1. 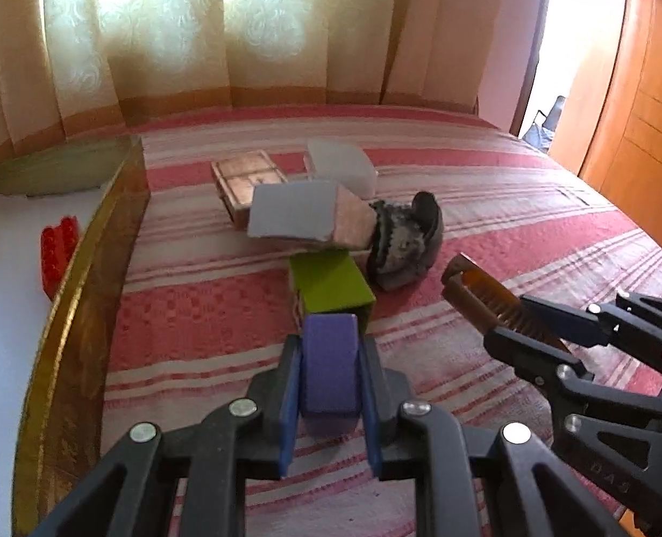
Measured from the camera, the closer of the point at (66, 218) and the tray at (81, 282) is the tray at (81, 282).
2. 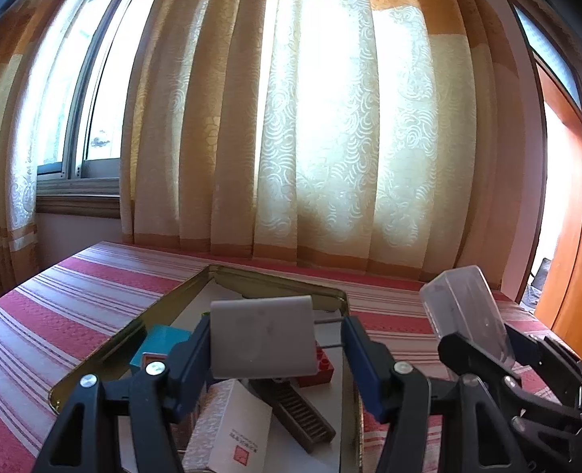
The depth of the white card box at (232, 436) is 0.102 m.
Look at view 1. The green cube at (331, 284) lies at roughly 0.150 m from the camera.
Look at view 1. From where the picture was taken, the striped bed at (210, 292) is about 0.176 m away.
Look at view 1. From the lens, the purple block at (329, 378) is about 0.105 m away.
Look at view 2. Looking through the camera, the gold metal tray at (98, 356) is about 0.125 m away.
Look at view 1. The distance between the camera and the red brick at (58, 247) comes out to 0.150 m.
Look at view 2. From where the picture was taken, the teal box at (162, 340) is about 0.180 m away.
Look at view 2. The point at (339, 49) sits 0.407 m from the camera.
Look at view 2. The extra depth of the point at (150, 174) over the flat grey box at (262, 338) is 0.357 m.
